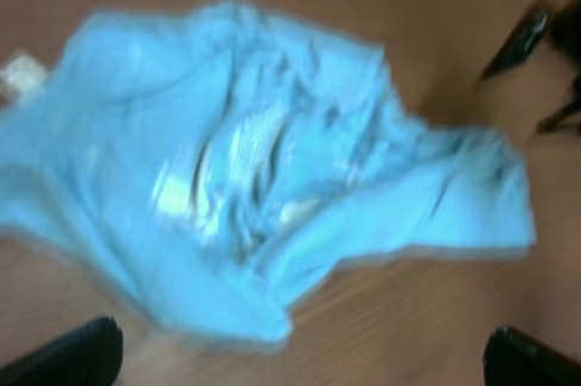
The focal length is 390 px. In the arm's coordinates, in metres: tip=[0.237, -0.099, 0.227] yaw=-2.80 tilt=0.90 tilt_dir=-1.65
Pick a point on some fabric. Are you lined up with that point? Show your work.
Fabric: at (214, 159)
Going straight down, the gripper lands at: (161, 335)
Gap right in the image ≈ 0.026 m
Gap up in the image ≈ 0.154 m
Image right, in the arm's axes = (cos(yaw), sin(yaw)) = (cos(-2.80), sin(-2.80)) = (-0.942, -0.335)
Image up, in the arm's axes = (-sin(yaw), cos(yaw)) = (0.335, -0.942)
Move = gap right × image right + gap up × image up = 0.026 × (-0.942, -0.335) + 0.154 × (0.335, -0.942) = (0.027, -0.154) m
Target = tip + move = (0.237, -0.099) + (0.027, -0.154) = (0.264, -0.253) m
Length of the move = √(0.027² + (-0.154)²) = 0.156 m
Lined up (within 0.02 m)? 0.156 ≥ 0.02, so no
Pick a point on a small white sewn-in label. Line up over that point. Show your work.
Small white sewn-in label: at (21, 72)
Going straight down, the gripper lands at: (161, 335)
Gap right in the image ≈ -0.132 m
Gap up in the image ≈ 0.194 m
Image right, in the arm's axes = (cos(yaw), sin(yaw)) = (cos(-2.80), sin(-2.80)) = (-0.942, -0.335)
Image up, in the arm's axes = (-sin(yaw), cos(yaw)) = (0.335, -0.942)
Move = gap right × image right + gap up × image up = -0.132 × (-0.942, -0.335) + 0.194 × (0.335, -0.942) = (0.189, -0.139) m
Target = tip + move = (0.237, -0.099) + (0.189, -0.139) = (0.426, -0.238) m
Length of the move = √(0.189² + (-0.139)²) = 0.235 m
Lined up already (within 0.02 m)? 0.235 ≥ 0.02, so no
